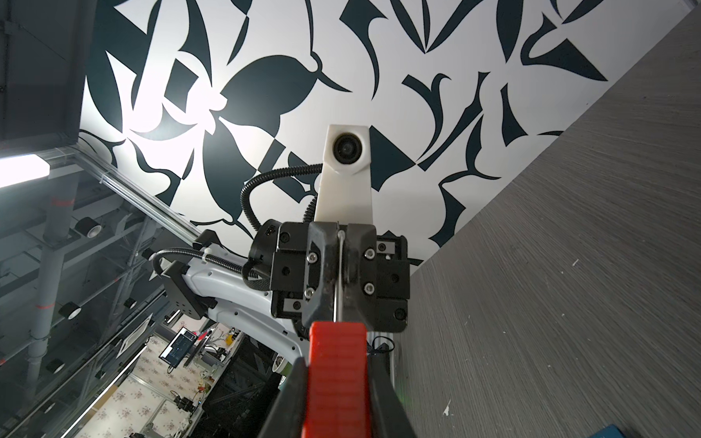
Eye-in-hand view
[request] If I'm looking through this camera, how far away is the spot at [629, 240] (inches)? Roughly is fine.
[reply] 12 inches
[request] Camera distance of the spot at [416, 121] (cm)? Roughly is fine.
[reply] 60 centimetres
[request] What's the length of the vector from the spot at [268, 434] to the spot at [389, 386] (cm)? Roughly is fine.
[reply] 3 centimetres
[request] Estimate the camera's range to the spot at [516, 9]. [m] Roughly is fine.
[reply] 0.51 metres
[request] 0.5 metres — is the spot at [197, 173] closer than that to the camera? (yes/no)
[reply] no
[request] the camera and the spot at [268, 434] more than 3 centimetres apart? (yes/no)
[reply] yes
